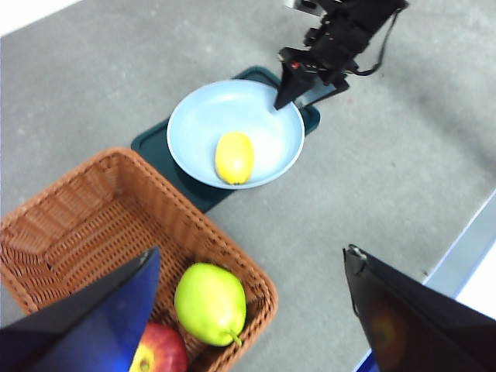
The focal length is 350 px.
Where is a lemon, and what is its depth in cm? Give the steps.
Position in the image: (234, 156)
Edge pixels: (234, 131), (234, 184)
Span in the image = 184 − 131 = 53 px
Real span ≈ 7.4 cm
Depth = focal length × real span ÷ span in the image = 350 × 7.4 ÷ 53 = 48.9 cm
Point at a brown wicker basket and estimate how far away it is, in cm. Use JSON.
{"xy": [77, 224], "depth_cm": 46.3}
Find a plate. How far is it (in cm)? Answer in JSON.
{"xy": [201, 125], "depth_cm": 55.6}
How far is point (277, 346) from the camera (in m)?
0.41
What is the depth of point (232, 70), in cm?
62.6
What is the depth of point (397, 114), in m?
0.58
